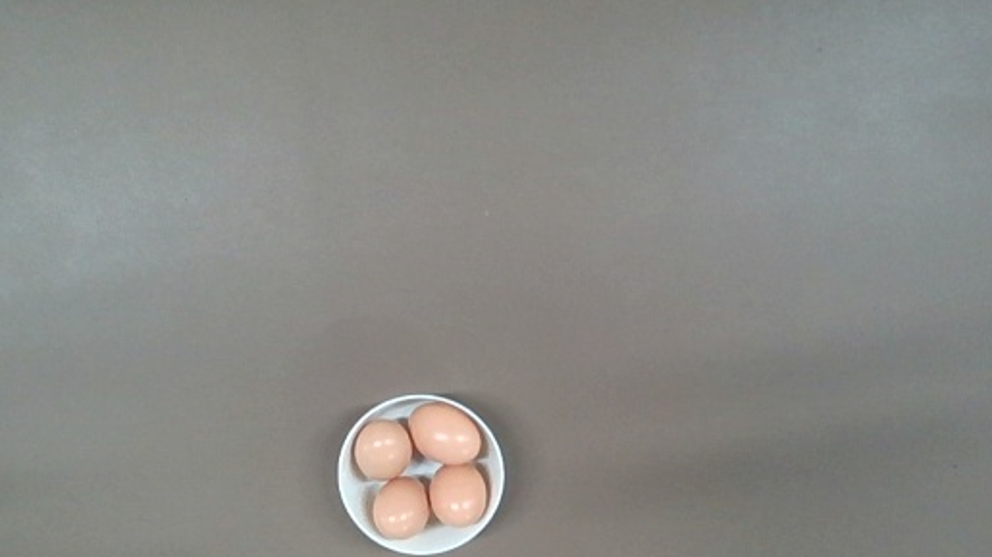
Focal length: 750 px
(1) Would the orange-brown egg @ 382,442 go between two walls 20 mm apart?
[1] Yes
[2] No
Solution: 2
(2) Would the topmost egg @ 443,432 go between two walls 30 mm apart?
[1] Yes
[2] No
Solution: 2
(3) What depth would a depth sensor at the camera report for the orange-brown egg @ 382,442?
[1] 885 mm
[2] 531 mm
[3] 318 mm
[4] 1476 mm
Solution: 2
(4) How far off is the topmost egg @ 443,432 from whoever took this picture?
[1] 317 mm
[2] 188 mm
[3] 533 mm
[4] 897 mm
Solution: 3
